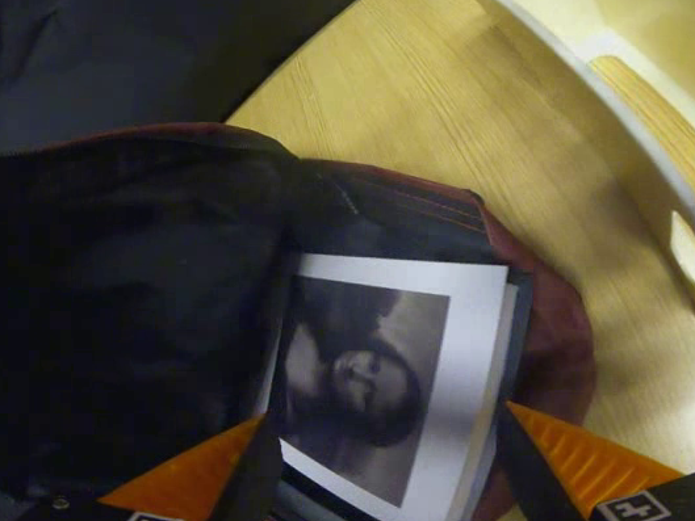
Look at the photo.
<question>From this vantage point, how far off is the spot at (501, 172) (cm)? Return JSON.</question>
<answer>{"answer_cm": 27.5}</answer>
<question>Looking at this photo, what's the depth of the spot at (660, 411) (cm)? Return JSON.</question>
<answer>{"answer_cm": 18.0}</answer>
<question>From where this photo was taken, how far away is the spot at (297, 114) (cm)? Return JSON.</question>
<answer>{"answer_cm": 44.6}</answer>
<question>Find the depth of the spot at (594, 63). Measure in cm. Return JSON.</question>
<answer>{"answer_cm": 22.6}</answer>
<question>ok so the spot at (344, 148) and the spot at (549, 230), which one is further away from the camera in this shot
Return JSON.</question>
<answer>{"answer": "spot at (344, 148)"}</answer>
